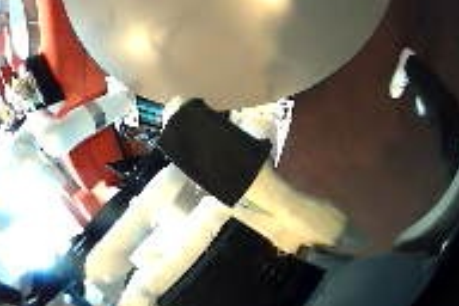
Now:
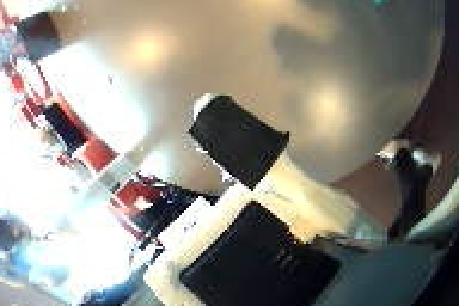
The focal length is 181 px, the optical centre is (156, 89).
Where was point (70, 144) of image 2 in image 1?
[47, 99]
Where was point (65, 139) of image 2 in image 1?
[44, 93]
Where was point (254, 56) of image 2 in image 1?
out of view
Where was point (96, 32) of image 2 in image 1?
out of view
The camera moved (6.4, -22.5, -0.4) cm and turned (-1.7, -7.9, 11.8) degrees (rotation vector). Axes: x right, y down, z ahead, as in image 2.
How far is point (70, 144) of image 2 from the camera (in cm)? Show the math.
Same point in image 1: (47, 99)
Lens distortion: too large to triangulate
Estimated depth ≈ 112.2 cm
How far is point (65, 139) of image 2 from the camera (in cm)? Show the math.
Same point in image 1: (44, 93)
Lens distortion: too large to triangulate
Estimated depth ≈ 112.6 cm
